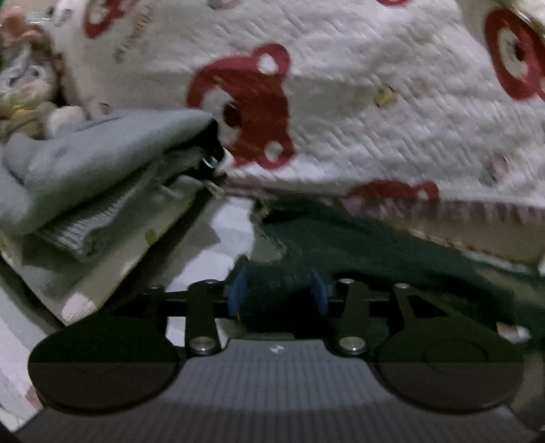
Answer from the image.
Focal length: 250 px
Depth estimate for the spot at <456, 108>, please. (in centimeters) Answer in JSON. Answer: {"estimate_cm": 33.6}
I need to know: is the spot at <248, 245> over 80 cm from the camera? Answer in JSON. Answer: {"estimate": false}
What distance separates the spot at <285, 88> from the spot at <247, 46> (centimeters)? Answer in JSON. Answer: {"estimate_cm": 10.6}
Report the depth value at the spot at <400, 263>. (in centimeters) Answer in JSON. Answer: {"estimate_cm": 35.1}
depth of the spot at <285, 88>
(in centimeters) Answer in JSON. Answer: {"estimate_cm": 39.3}
